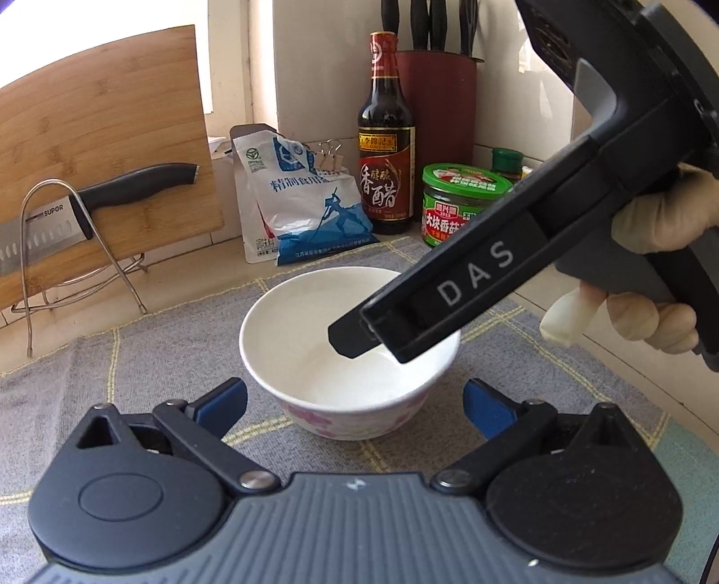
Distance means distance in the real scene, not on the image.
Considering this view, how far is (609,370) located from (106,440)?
0.942 ft

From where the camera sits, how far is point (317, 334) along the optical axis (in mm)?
206

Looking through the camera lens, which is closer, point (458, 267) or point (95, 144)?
point (458, 267)

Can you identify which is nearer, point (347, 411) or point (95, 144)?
point (347, 411)

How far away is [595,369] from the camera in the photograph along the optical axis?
196 millimetres

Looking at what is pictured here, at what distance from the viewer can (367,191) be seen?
0.376m

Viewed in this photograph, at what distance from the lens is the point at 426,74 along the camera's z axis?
32.6 centimetres

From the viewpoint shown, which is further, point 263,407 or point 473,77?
point 473,77

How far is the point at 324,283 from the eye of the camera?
20.8cm

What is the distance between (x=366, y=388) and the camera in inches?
7.39

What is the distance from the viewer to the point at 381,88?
0.317m

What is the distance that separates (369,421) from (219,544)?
10.1cm

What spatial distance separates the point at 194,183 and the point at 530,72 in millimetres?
399

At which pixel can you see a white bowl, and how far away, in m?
(315,342), 0.204 m

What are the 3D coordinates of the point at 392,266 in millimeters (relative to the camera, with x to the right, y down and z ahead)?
(35, -35, 325)

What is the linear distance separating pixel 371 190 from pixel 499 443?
341mm

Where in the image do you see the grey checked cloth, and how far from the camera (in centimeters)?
[148, 364], 21.3 centimeters

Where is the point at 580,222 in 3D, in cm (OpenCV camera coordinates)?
(5.4, -1.9, 6.6)

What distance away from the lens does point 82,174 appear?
0.721 feet
